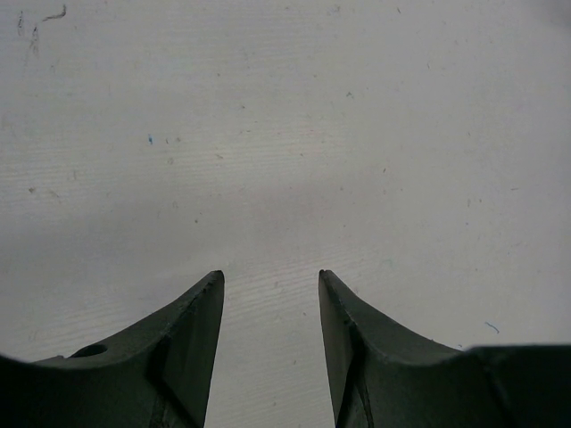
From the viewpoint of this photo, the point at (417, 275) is 31.9 cm away.
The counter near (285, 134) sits 26.7 cm from the camera.
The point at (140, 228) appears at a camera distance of 23.6 cm.
